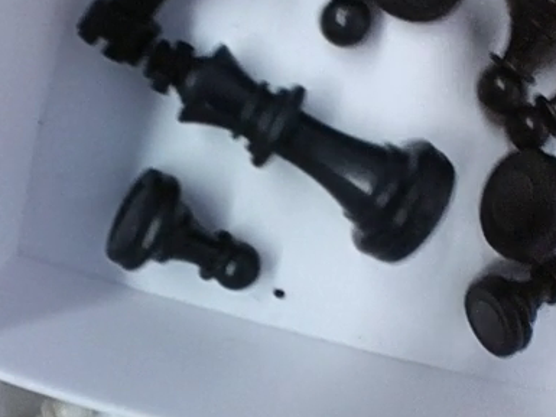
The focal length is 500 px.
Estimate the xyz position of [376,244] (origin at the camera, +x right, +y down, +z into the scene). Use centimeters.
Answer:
(1.4, 0.5, 7.0)

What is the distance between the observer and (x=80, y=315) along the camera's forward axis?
0.069 meters

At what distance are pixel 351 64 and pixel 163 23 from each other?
29mm

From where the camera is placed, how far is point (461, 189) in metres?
0.083

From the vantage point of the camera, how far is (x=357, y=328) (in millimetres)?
89

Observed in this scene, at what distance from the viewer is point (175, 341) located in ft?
0.239

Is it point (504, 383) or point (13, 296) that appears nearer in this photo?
point (13, 296)

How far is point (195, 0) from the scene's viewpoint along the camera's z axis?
0.069m

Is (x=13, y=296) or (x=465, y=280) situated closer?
(x=13, y=296)

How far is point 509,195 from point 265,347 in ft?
0.158

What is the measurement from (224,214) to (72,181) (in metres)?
0.025

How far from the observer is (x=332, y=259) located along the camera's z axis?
0.276ft

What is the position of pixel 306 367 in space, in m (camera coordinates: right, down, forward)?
(0.005, 0.026, 0.079)

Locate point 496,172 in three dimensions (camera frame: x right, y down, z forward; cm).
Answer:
(3.8, -0.7, 8.0)

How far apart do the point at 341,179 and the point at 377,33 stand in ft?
0.080

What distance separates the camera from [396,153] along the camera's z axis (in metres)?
0.069

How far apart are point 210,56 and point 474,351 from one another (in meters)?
0.076

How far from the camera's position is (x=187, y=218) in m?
0.073

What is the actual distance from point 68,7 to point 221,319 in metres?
0.057

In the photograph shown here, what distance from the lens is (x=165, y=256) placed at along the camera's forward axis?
0.072m
